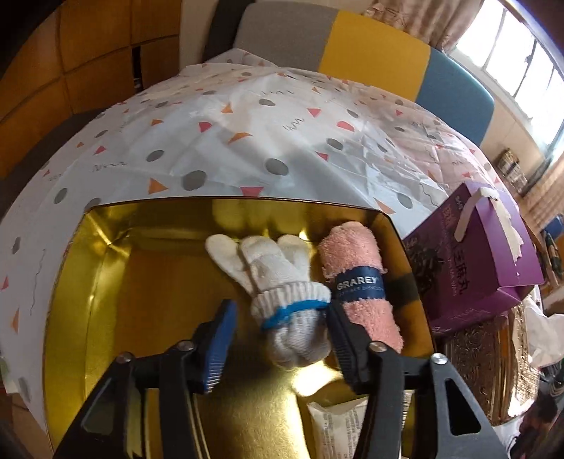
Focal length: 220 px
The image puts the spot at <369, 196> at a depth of 10.5 in.
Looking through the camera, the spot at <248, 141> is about 10.5 in away.
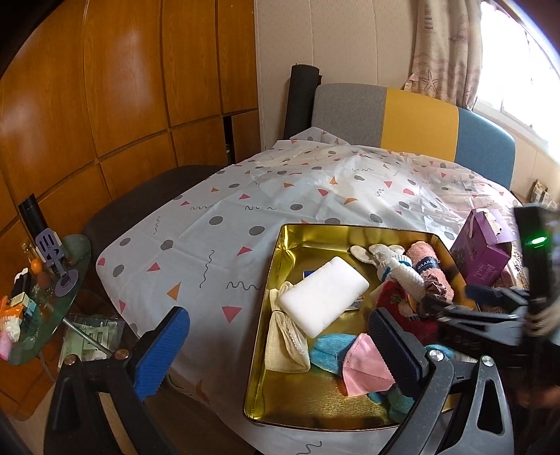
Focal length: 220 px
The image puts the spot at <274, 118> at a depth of 52.9 in.
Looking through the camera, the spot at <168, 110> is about 29.9 in away.
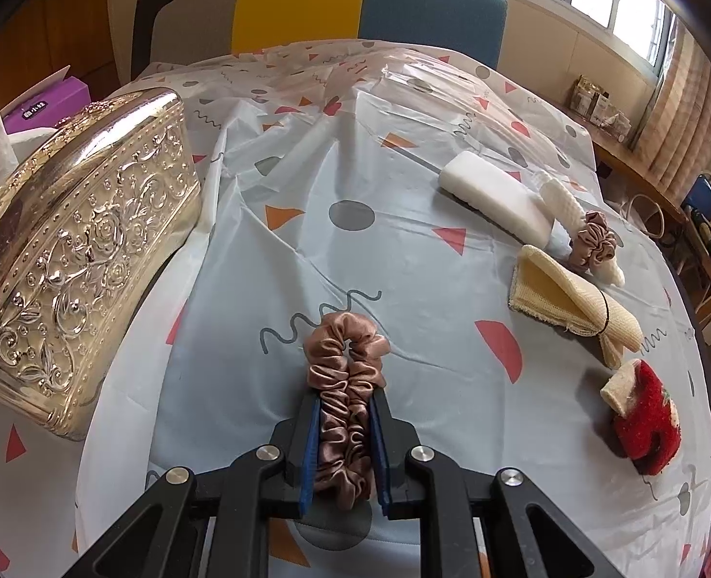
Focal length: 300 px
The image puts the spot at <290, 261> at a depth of 6.6 in.
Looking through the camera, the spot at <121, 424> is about 3.3 in away.
